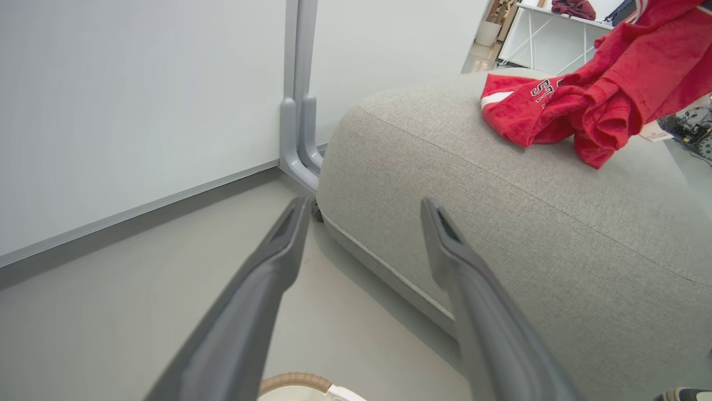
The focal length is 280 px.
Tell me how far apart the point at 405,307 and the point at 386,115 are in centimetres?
36.5

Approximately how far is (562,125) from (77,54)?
63.7cm

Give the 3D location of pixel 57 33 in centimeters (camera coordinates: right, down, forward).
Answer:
(-36.8, -20.5, 31.2)

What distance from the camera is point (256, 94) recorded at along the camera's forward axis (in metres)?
0.57

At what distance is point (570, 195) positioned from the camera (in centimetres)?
31.1

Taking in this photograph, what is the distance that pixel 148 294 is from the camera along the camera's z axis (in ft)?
1.52

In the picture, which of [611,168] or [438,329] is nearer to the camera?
[611,168]

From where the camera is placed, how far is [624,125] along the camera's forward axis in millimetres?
302

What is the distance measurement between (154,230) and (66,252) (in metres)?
0.14

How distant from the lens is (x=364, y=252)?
1.655ft

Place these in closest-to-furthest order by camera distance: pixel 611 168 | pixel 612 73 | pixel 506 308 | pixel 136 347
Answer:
pixel 506 308
pixel 612 73
pixel 611 168
pixel 136 347

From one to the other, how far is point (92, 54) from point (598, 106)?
63.8cm

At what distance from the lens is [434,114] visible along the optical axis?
40.9cm

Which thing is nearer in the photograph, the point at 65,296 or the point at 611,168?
the point at 611,168

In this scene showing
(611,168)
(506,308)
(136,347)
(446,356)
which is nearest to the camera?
(506,308)

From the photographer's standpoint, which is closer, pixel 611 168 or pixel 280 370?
pixel 611 168

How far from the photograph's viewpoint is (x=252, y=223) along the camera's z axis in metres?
0.63

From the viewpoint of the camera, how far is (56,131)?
0.36m

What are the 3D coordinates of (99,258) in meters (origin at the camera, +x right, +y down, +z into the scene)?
(-0.465, 0.106, 0.491)

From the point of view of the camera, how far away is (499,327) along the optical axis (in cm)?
5.9

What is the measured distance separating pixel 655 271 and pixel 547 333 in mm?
129

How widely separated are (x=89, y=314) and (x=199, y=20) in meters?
0.49

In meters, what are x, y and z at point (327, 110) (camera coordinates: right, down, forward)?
(-0.077, -0.254, 0.772)
